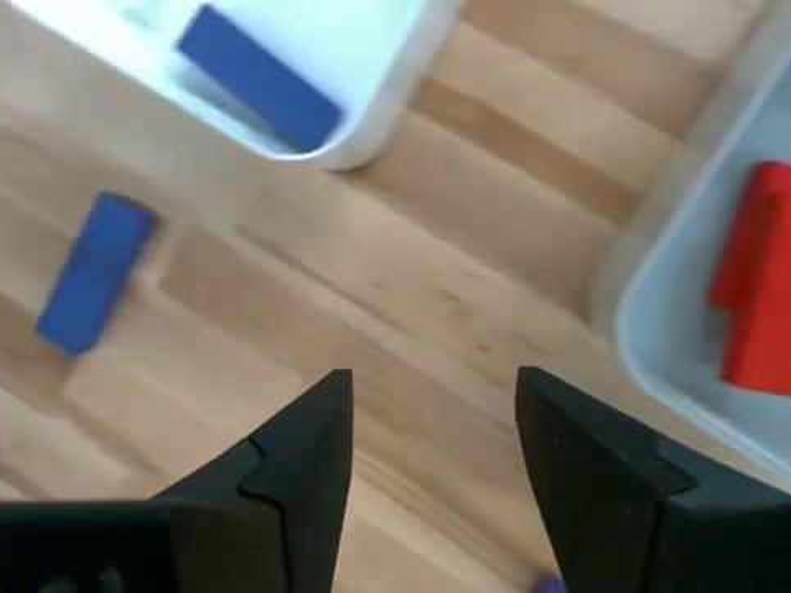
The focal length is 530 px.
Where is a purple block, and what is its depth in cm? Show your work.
Position in the image: (257, 74)
Edges: (242, 101), (276, 58)
Span in the image = sqrt((276 - 242)**2 + (101 - 58)**2) = 55 px
Actual span ~ 2.3 cm
Distance = focal length * actual span / span in the image = 530 * 2.3 / 55 = 22.2 cm
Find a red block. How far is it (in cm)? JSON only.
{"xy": [776, 272], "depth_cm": 19.7}
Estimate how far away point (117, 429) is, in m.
0.27
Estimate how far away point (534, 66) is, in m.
0.23
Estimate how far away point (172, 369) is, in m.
0.26
